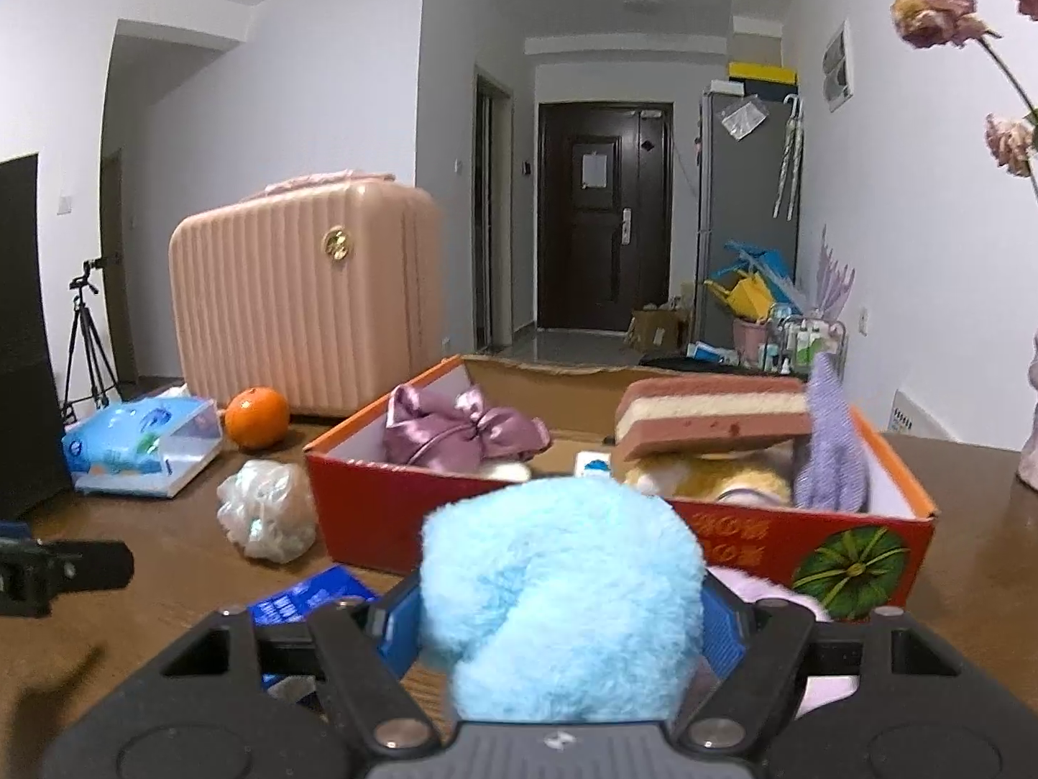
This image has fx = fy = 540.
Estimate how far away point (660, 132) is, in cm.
395.2
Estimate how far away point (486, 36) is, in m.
2.83
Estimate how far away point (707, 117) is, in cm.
240.4
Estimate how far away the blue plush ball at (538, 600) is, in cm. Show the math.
True size: about 6.4 cm
Opposite edges: (423, 600), (700, 600)
Size in the image = 700 - 423 = 277 px
Depth = focal length * true size / size in the image = 540 * 6.4 / 277 = 12.5 cm
